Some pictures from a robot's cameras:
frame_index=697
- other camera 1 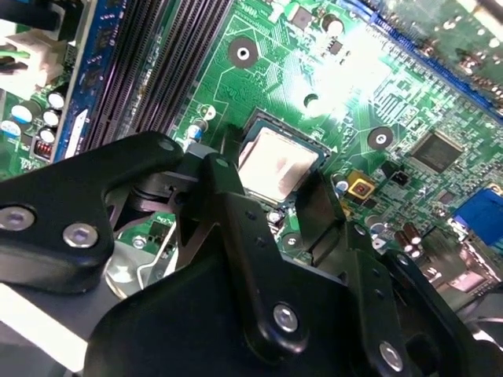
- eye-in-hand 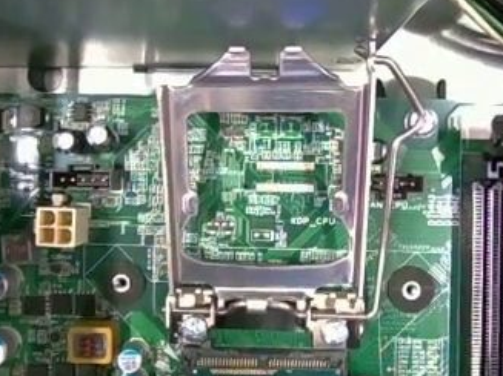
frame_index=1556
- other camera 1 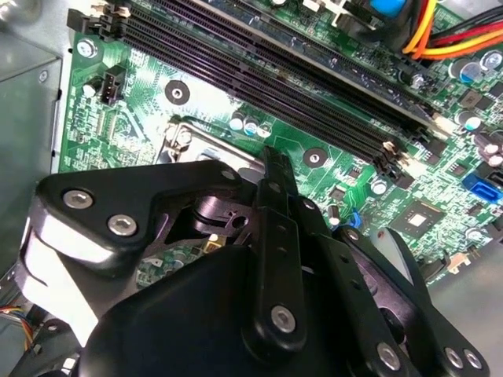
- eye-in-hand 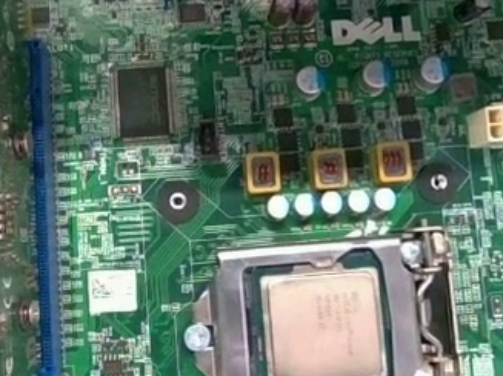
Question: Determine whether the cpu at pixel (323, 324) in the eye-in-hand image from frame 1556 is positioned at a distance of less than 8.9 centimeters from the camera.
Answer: no

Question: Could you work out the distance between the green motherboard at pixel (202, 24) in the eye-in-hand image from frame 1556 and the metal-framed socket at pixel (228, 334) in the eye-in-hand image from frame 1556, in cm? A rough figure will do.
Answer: That's roughly 9 centimeters.

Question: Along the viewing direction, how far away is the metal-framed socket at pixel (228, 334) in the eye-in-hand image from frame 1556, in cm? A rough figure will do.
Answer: Roughly 17 centimeters from the viewpoint.

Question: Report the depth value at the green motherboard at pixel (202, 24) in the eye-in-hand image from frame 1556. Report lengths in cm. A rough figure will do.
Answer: About 18 centimeters.

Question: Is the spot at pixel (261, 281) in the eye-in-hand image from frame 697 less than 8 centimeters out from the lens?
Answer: no

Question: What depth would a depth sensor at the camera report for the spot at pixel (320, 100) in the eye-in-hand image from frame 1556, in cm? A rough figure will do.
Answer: 18 centimeters from the camera.

